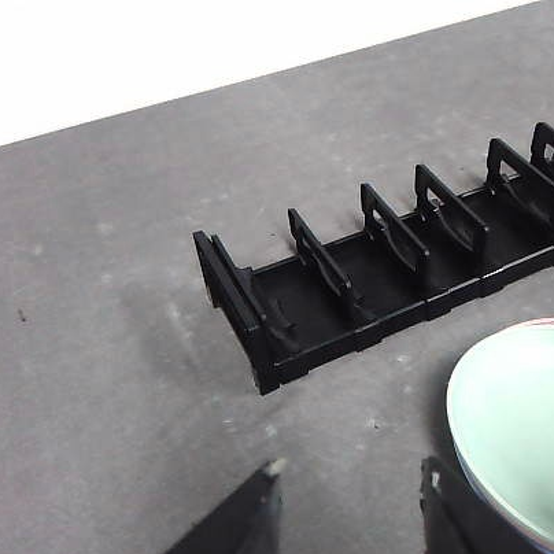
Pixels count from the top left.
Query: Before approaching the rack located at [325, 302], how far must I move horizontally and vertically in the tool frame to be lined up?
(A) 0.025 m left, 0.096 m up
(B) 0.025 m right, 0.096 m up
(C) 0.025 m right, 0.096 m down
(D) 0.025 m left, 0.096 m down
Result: D
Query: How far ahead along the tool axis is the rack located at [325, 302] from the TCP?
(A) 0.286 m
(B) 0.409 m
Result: B
